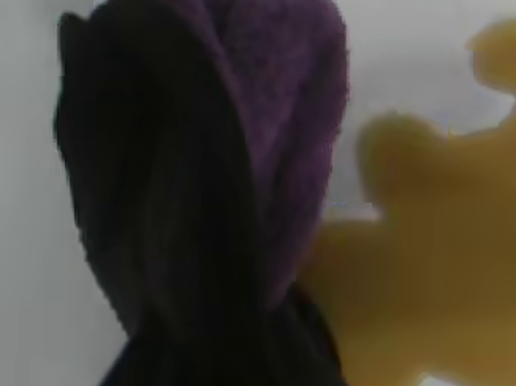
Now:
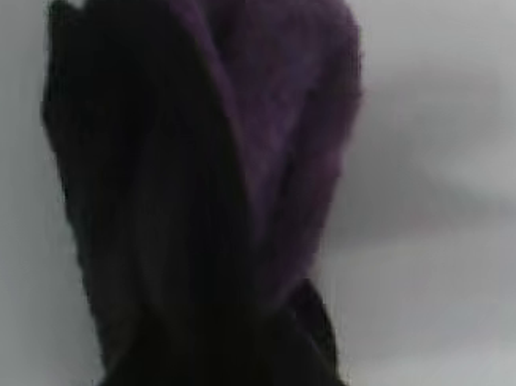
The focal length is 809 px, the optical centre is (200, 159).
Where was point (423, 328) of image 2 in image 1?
out of view
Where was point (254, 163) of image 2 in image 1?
moved
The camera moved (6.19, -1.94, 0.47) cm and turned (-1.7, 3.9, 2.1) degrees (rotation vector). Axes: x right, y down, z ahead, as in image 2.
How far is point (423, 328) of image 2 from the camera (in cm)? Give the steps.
In image 1: out of view, so can't triangulate
Estimated depth ≈ 14.5 cm
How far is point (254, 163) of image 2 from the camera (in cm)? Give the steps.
In image 1: it moved, so can't triangulate
Estimated depth ≈ 10.4 cm
